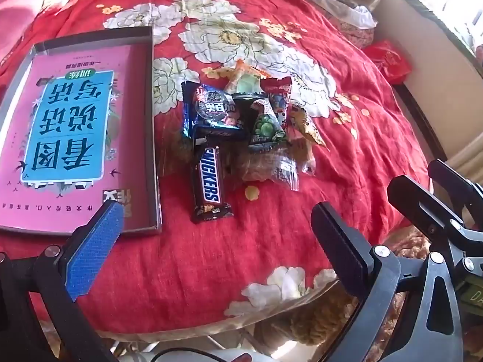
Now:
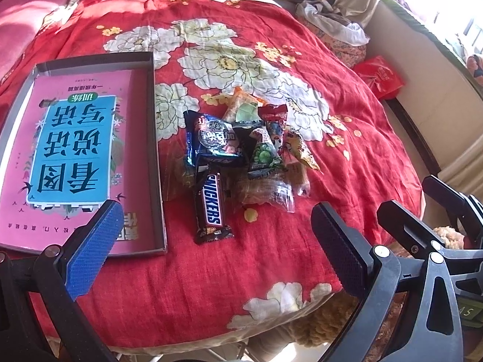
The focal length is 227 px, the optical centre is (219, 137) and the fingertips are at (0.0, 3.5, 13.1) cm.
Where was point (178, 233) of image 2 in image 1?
[173, 211]
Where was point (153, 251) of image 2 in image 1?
[146, 229]
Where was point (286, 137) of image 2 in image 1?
[290, 111]
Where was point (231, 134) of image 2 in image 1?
[231, 106]
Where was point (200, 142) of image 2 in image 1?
[197, 113]
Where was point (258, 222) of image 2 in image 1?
[260, 200]
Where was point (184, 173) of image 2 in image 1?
[181, 147]
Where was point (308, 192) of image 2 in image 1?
[313, 170]
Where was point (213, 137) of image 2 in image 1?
[211, 108]
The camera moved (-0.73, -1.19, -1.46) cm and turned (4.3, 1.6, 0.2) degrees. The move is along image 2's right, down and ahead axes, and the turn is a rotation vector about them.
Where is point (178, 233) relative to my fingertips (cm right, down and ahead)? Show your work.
Match in image 1: (173, 211)
Lens distortion: too large to triangulate
Depth by eye ≈ 21.8 cm
Right of the camera ≈ -4.3 cm
Down from the camera ≈ 10.0 cm
From the fingertips = (right, down, depth) - fingertips = (-4.3, 10.0, 21.8) - (0.0, 3.5, 13.1) = (-4.3, 6.5, 8.7) cm
Between the fingers? no
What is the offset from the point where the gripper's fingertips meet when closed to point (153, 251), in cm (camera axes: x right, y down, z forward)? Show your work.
Match in image 1: (146, 229)
Lens distortion: noticeable, but triangulation still works here
Corrected for the turn = (146, 229) rotated by (-4.3, -1.6, -0.2) degrees = (137, 251)
Disparity in x = 137 - 153 = -16 px
Pixels from centre = 137 - 219 = -82 px
Depth = (focal length × move right - pixels from centre × move ahead) / disparity = (227 × (-0.73) - (-82) × (-1.46)) / (-16) = (-165.71 - 119.72) / (-16) = -285.43 / (-16) = 17.8 cm
Right of the camera ≈ -5.9 cm
Down from the camera ≈ 10.1 cm
From the fingertips = (right, down, depth) - fingertips = (-5.9, 10.1, 17.8) - (0.0, 3.5, 13.1) = (-5.9, 6.6, 4.7) cm
Between the fingers? no
